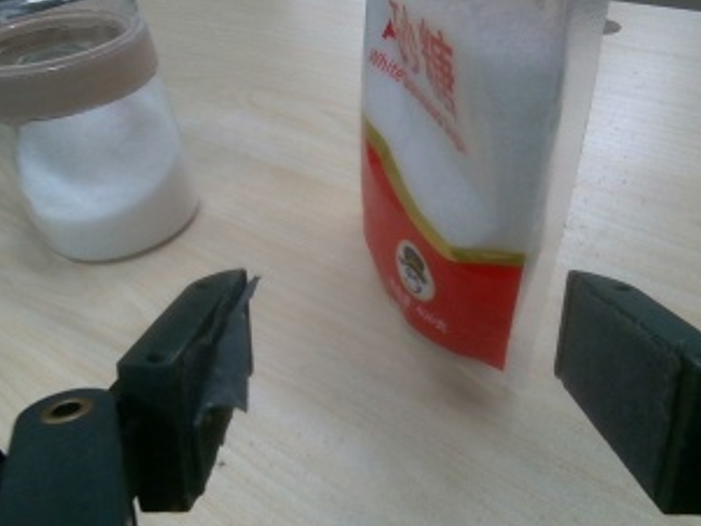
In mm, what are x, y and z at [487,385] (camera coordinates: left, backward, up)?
(-51, -185, -45)

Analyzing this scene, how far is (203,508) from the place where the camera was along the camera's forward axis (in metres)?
0.16

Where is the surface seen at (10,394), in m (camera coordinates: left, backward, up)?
(0.132, -0.196, -0.051)

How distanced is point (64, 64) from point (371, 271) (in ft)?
0.47

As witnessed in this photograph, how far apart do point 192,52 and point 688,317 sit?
42.4cm

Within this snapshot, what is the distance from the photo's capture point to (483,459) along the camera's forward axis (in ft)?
0.54

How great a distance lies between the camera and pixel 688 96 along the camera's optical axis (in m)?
0.34

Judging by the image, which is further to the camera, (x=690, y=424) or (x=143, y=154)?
(x=143, y=154)

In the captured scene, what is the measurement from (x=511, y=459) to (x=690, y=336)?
104 mm

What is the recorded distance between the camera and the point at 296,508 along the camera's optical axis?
0.16 meters

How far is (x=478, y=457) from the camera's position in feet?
0.54

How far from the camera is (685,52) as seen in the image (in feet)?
1.29

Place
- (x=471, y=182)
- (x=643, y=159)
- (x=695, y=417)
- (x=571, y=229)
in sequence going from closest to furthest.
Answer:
(x=695, y=417), (x=471, y=182), (x=571, y=229), (x=643, y=159)

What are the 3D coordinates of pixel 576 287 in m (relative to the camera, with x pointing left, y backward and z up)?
(-0.043, -0.095, -0.005)

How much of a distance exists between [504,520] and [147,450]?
4.88 inches

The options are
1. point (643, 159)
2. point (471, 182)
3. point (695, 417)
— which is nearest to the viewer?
point (695, 417)

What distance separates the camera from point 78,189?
0.22 metres

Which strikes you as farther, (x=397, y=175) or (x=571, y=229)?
(x=571, y=229)

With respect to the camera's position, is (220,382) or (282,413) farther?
(282,413)

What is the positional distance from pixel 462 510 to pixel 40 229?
8.71 inches

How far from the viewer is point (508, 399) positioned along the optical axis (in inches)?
7.09

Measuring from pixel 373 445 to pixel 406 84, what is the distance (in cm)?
11.9

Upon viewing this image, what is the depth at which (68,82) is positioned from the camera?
0.611 feet
